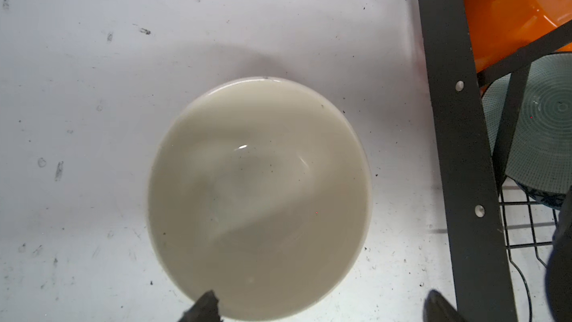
**Question:** After exchanging the two side halves of this picture, would the left half contain the part of the dish rack seen at <465, 123>?
**Answer:** yes

**Question:** If the dish rack seen at <465, 123> were slid straight up to the top edge of the photo, would it still be in the left half?
**Answer:** no

